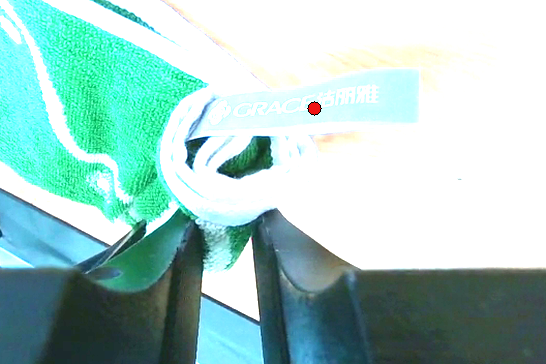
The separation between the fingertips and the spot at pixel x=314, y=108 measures 0.06 metres.
